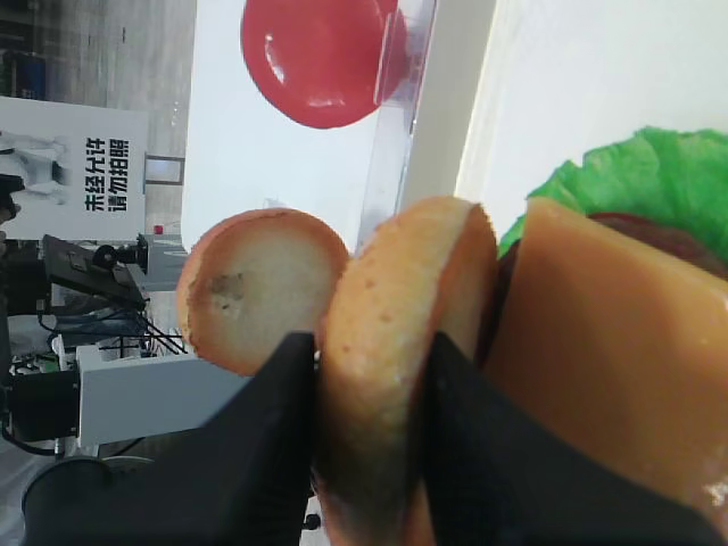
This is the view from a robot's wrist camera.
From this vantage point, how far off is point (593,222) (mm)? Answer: About 140 mm
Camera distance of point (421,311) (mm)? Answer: About 101 mm
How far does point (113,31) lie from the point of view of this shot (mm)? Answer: About 5835 mm
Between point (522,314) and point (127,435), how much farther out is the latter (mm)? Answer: About 727 mm
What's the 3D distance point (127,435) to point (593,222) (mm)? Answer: About 905 mm
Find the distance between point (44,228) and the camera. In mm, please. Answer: About 2538 mm
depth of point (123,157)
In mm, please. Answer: About 2596 mm
